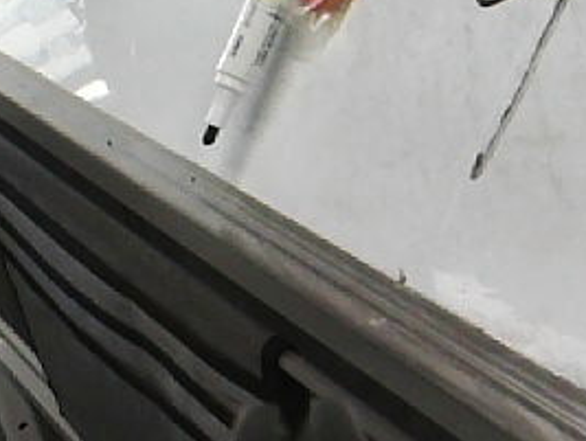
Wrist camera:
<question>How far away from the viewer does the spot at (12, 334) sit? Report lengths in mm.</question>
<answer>1072 millimetres</answer>
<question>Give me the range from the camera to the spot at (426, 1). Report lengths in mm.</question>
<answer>354 millimetres</answer>
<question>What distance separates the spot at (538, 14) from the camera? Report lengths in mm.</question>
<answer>318 millimetres</answer>
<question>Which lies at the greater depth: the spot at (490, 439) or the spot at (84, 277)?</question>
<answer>The spot at (84, 277)</answer>
